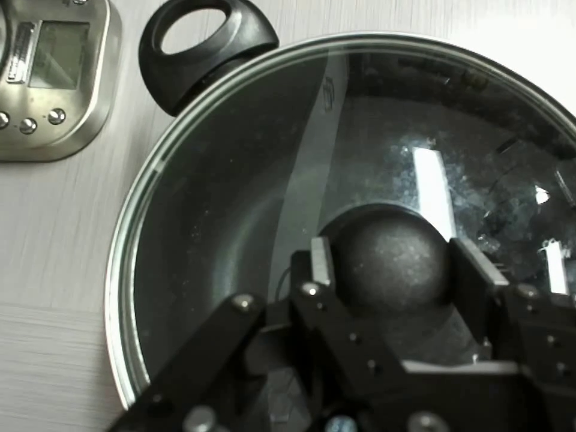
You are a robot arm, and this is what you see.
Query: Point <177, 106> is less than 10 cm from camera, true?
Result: no
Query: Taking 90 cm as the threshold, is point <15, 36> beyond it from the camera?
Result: no
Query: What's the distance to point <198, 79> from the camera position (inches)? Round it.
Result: Its depth is about 10 in.
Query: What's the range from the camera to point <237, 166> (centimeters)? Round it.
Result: Looks like 24 cm.
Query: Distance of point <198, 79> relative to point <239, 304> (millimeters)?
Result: 178 mm
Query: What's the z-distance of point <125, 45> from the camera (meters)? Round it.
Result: About 0.40 m.
